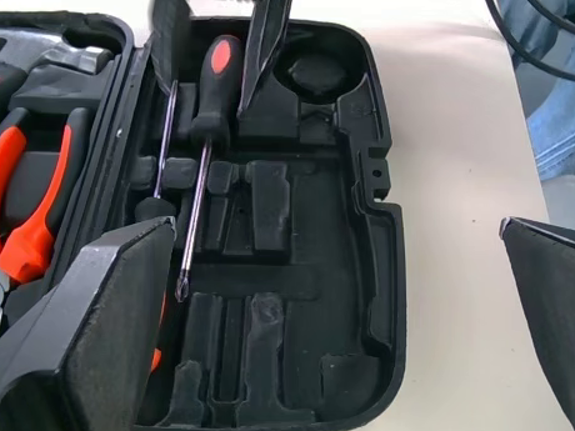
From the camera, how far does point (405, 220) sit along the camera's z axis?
26.3 centimetres

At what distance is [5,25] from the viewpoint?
1.023 ft

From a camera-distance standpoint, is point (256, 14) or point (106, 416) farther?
point (256, 14)

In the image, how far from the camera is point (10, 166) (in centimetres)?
25.5

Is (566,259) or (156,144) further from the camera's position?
(156,144)

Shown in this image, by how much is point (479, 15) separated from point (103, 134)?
0.282 m

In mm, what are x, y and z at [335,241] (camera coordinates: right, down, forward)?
(24, 13, 247)

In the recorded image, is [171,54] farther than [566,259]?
Yes

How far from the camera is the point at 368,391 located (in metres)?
0.196

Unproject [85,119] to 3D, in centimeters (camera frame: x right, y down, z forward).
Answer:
(-10.9, -5.2, 26.8)

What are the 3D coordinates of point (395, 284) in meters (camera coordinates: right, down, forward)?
(0.046, 0.030, 0.211)

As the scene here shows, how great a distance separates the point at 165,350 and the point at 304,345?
0.059 metres

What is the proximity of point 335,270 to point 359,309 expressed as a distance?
2.3cm

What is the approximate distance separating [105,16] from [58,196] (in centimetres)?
13.7

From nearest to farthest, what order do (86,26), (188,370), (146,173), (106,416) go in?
1. (106,416)
2. (188,370)
3. (146,173)
4. (86,26)

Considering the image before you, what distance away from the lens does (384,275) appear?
8.54 inches

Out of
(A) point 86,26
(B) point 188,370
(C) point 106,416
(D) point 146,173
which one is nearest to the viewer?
(C) point 106,416

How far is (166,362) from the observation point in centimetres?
20.7

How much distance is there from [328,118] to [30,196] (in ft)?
0.531

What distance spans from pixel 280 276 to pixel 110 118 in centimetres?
12.5

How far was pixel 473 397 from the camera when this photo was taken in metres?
0.213

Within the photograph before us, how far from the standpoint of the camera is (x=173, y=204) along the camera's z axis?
246 millimetres

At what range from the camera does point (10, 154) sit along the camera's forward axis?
0.257 meters
